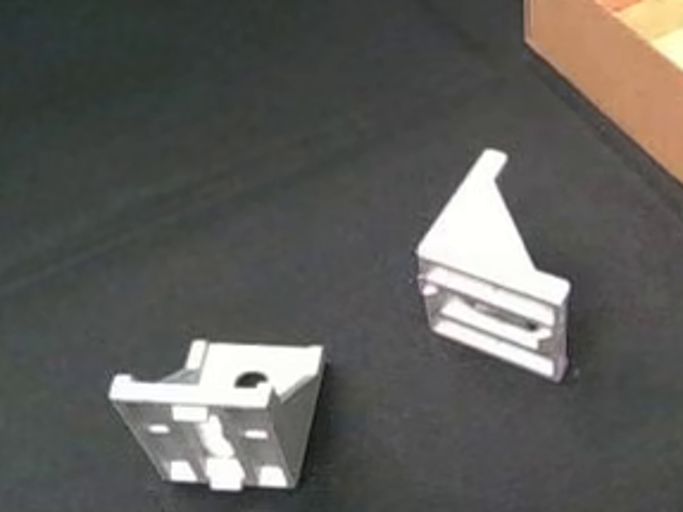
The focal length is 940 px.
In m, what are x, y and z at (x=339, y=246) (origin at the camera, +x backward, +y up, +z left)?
(-0.281, 0.003, 0.000)

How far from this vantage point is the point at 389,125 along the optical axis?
0.312 meters

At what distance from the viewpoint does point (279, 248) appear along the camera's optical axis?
0.929 feet

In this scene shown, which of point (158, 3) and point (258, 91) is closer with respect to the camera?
point (258, 91)

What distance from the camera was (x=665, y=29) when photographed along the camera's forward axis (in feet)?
1.064

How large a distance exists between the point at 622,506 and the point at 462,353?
0.059m

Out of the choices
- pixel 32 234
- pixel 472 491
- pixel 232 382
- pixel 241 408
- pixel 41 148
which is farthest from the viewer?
pixel 41 148

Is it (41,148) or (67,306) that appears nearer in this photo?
(67,306)

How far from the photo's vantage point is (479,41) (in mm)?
334

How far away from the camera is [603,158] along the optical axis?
29.0 cm

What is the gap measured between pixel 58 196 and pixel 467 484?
164 millimetres

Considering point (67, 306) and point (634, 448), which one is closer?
point (634, 448)

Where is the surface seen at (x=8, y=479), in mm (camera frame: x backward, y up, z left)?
(-245, -57, 84)

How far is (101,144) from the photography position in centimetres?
32.3

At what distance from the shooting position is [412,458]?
0.233 metres

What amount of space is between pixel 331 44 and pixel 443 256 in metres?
0.141

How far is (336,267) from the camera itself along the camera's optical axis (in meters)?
0.276

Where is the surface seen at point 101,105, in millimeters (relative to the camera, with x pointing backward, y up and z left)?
(-335, 51, 82)

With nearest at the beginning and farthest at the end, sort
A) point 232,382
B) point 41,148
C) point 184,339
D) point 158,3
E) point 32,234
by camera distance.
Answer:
point 232,382
point 184,339
point 32,234
point 41,148
point 158,3

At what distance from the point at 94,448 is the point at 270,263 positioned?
0.072 m

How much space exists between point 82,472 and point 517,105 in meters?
0.176

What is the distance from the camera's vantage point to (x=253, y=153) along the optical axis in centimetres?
31.1
